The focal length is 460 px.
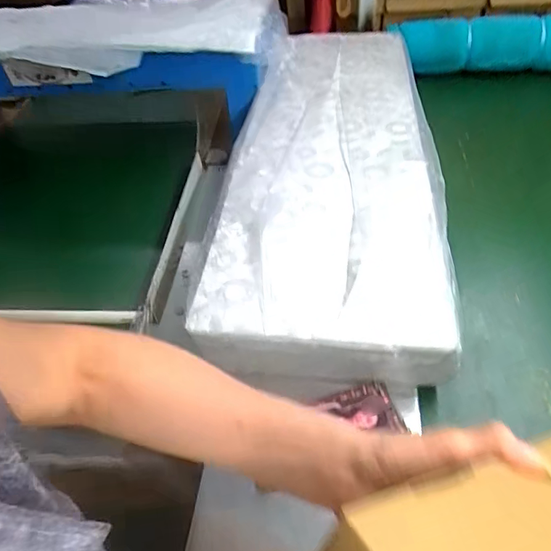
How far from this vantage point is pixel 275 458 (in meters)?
0.289

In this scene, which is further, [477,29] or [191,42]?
[477,29]

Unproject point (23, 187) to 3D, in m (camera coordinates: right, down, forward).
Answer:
(-0.663, -0.232, 1.184)

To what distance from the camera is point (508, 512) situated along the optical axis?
0.224 metres

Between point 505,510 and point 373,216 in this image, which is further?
point 373,216

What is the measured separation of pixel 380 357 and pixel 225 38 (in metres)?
0.610

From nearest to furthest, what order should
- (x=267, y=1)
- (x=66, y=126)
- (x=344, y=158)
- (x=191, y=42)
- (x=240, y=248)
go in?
(x=240, y=248), (x=344, y=158), (x=191, y=42), (x=267, y=1), (x=66, y=126)

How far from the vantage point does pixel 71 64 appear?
84.6 centimetres

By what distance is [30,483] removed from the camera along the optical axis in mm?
222

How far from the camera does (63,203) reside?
3.895 ft

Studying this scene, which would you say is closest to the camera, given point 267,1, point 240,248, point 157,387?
point 157,387

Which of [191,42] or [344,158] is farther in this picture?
[191,42]

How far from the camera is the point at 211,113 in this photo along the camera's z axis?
997 mm

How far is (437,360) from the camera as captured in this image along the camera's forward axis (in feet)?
1.687

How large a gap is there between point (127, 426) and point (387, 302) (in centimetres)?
33.3

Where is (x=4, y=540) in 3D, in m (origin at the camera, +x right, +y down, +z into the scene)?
(-0.114, 0.111, 0.193)

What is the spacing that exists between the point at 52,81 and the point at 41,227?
0.421 meters

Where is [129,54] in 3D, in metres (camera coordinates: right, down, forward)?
(-0.266, -0.402, 0.818)

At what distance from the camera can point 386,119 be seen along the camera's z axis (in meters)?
0.807

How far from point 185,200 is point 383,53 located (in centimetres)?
52.8

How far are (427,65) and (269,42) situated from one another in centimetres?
43.3

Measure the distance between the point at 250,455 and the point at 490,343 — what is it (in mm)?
435

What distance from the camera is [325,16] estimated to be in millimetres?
1095
